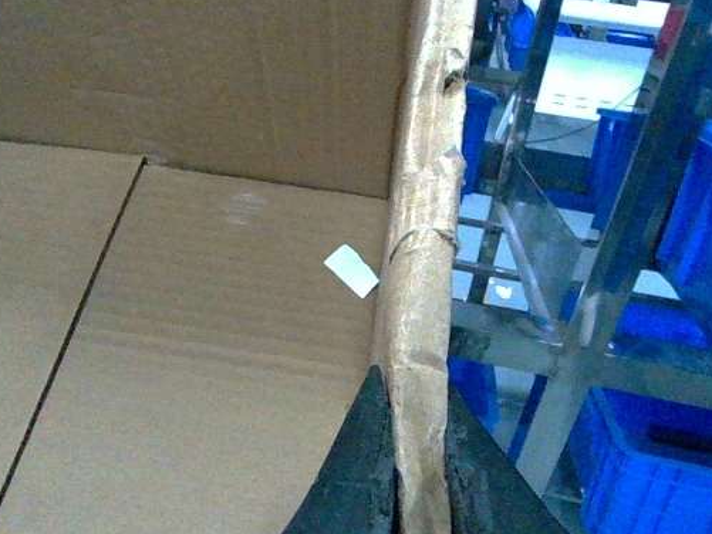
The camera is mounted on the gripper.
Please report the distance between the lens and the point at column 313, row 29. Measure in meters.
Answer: 0.232 meters.
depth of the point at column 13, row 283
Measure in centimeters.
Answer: The camera is 29.3 centimeters from the point at column 13, row 283.
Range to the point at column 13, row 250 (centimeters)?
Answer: The camera is 30.2 centimeters from the point at column 13, row 250.
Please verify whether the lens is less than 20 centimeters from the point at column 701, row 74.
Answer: no
